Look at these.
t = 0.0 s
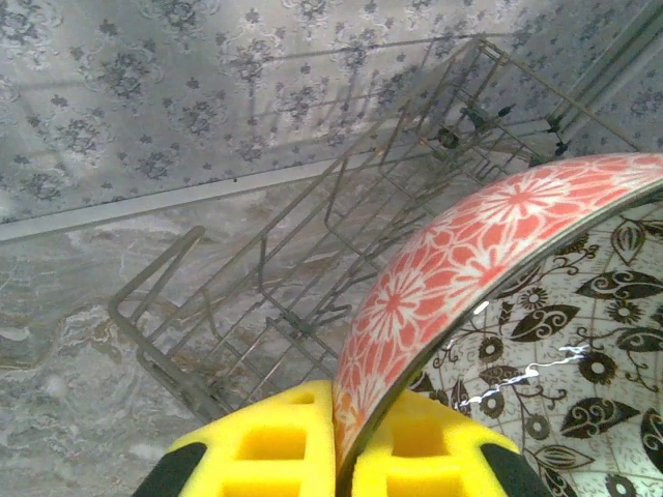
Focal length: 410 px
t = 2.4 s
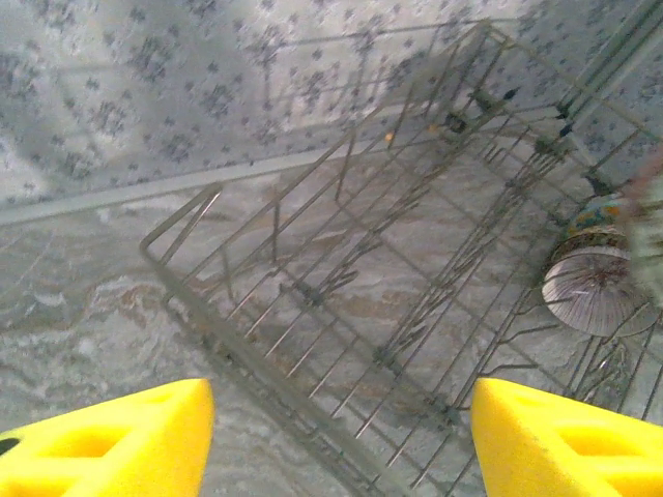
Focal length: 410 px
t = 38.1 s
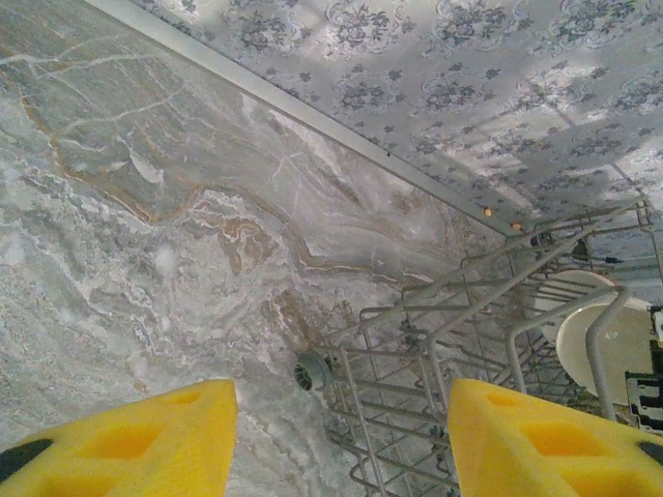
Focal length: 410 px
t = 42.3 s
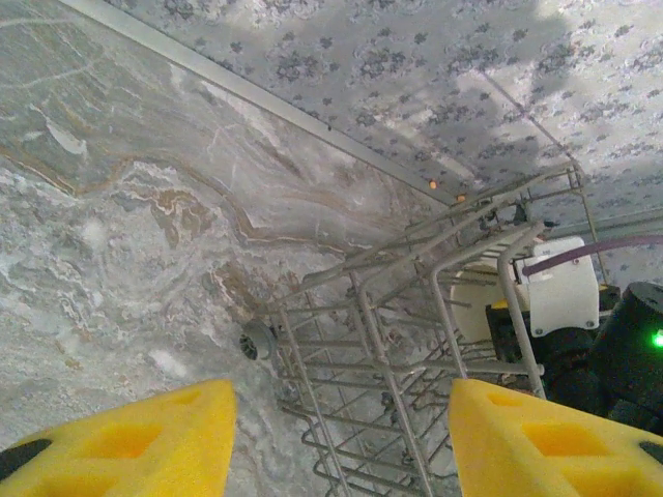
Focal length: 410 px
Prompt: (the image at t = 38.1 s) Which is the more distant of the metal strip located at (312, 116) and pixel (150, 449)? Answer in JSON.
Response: {"estimate": "metal strip located at (312, 116)"}

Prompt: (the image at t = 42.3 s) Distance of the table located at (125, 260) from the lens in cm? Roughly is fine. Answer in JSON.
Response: {"estimate_cm": 30}

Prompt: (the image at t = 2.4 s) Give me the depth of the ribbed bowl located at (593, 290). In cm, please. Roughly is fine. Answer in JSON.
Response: {"estimate_cm": 46}

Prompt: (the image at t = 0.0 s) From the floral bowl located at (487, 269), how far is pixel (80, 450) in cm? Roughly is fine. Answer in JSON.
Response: {"estimate_cm": 44}

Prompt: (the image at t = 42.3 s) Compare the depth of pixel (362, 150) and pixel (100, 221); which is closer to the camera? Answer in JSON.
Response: {"estimate": "pixel (100, 221)"}

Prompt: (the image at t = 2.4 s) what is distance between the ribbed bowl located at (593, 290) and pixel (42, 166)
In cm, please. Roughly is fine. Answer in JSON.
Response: {"estimate_cm": 64}

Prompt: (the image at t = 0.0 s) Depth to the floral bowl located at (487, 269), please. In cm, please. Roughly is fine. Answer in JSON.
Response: {"estimate_cm": 6}

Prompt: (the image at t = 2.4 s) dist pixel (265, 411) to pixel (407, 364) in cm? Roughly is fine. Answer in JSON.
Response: {"estimate_cm": 16}

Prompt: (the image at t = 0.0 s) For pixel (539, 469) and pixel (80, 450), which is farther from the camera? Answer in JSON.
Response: {"estimate": "pixel (80, 450)"}

